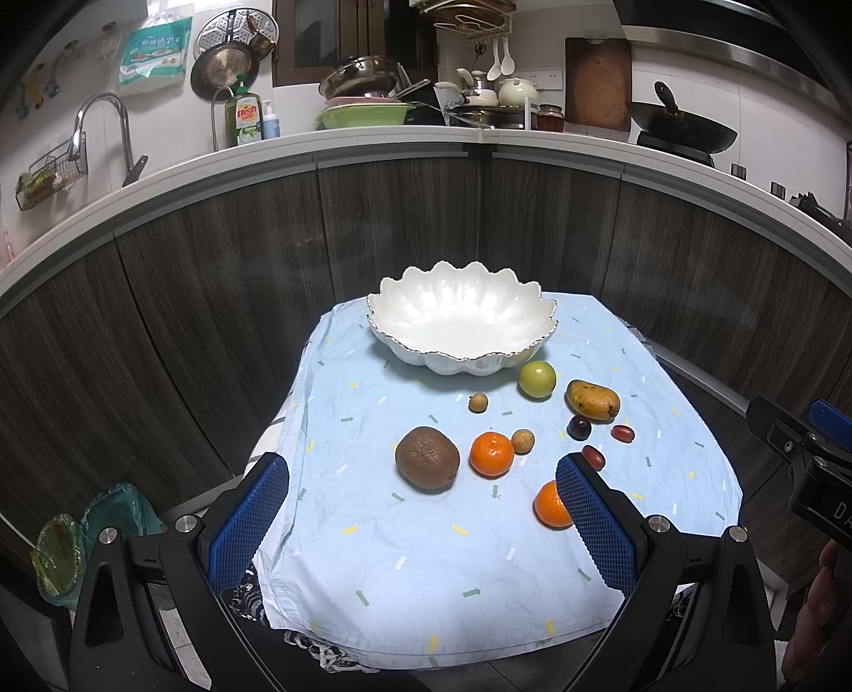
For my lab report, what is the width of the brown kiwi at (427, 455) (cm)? 6.1
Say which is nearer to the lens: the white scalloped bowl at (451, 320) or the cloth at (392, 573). cloth
